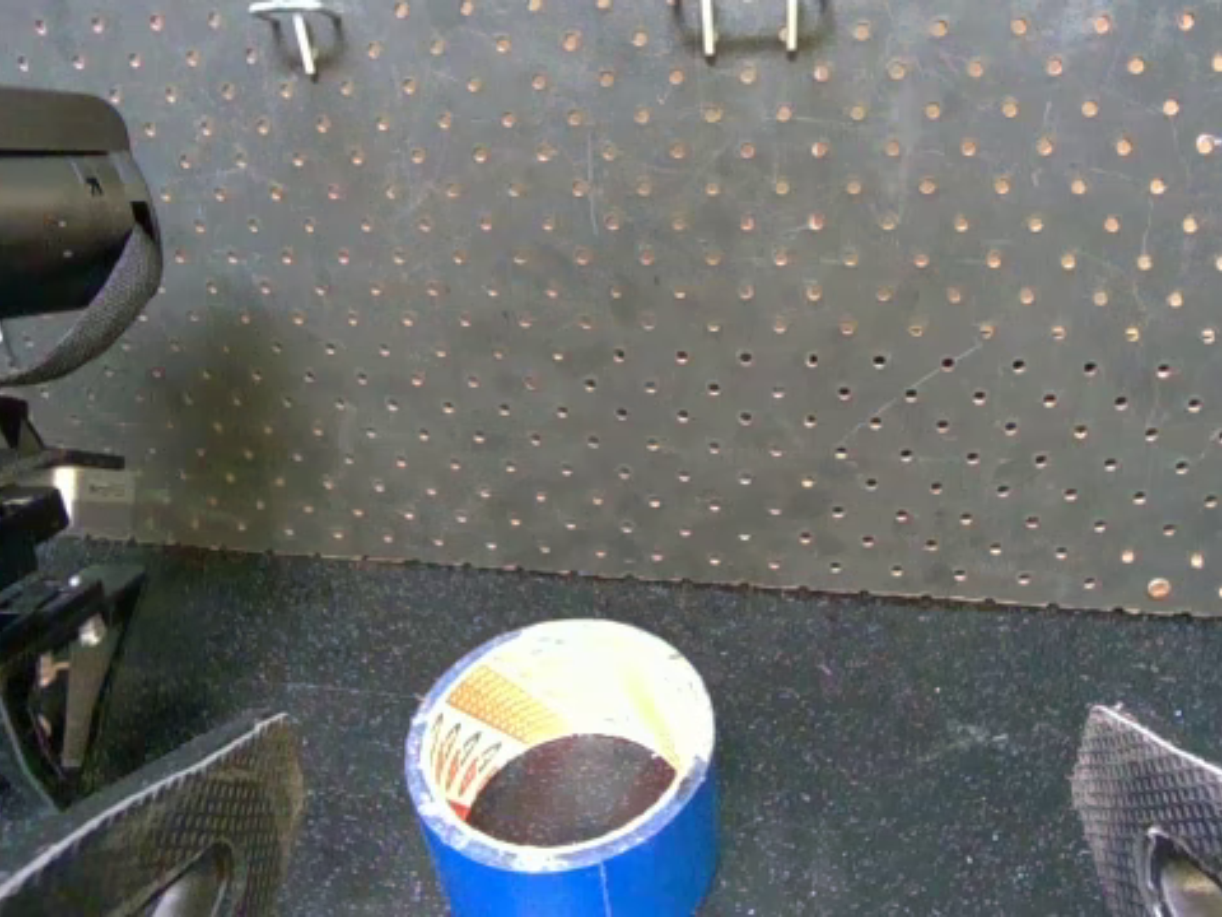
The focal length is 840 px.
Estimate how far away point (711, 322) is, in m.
0.321
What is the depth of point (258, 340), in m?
0.362
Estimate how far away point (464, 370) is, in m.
0.349
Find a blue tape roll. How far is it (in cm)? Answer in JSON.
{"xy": [630, 874], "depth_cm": 20.6}
